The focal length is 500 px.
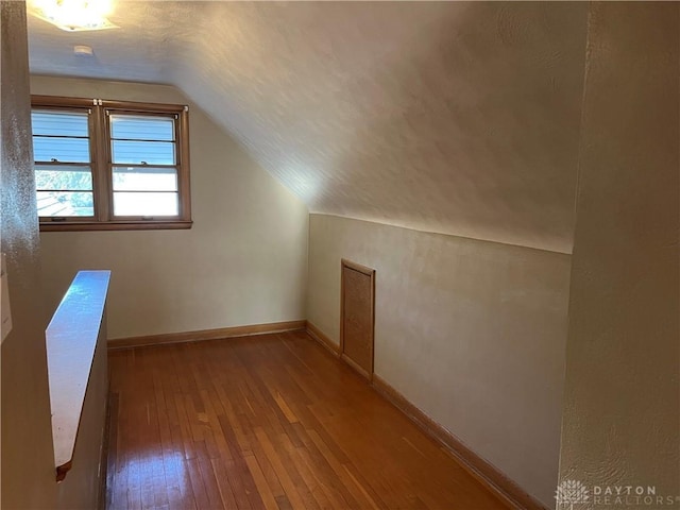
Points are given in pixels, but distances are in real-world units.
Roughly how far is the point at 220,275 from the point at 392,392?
2.07 m

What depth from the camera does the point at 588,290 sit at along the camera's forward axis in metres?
0.76

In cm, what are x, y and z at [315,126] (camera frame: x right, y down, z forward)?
(-14, -70, 271)

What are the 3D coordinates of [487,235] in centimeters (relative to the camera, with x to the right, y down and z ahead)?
(70, -9, 235)

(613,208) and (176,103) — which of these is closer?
(613,208)

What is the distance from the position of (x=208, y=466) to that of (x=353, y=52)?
2092mm

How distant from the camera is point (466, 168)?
1.98m

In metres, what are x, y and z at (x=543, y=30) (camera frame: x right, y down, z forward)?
(0.50, -0.55, 1.22)

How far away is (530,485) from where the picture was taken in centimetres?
216

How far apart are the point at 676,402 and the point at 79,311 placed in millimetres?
2408

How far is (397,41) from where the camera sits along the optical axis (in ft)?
5.33

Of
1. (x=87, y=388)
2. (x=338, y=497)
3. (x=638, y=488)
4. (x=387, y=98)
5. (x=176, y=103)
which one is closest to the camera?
(x=638, y=488)

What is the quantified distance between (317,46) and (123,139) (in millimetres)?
2754

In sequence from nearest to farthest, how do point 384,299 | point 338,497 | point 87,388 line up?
point 87,388 → point 338,497 → point 384,299

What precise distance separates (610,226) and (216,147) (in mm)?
4031

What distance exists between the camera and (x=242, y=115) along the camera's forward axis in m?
3.51

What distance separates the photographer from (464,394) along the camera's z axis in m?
2.58

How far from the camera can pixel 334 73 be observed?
2.07 meters

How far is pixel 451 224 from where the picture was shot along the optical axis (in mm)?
2562

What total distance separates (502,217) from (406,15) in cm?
97

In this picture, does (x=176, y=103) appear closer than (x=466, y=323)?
No

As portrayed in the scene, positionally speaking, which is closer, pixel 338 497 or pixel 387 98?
pixel 387 98

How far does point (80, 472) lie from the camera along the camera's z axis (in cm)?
145
